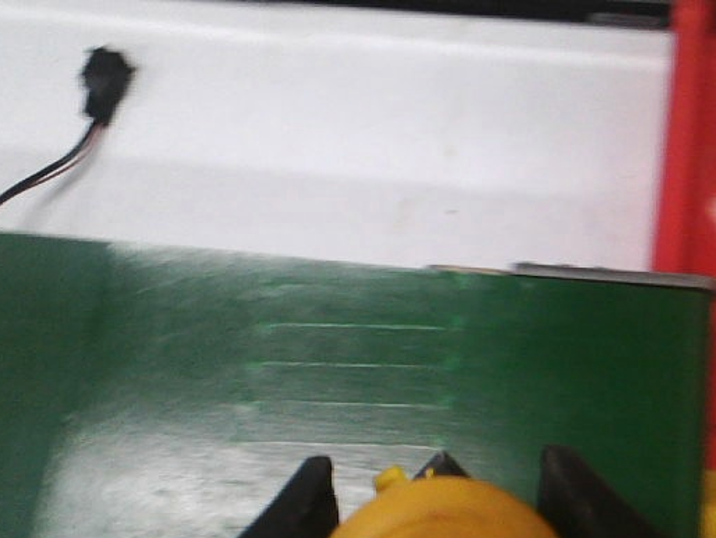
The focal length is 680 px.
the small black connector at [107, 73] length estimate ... 0.037m
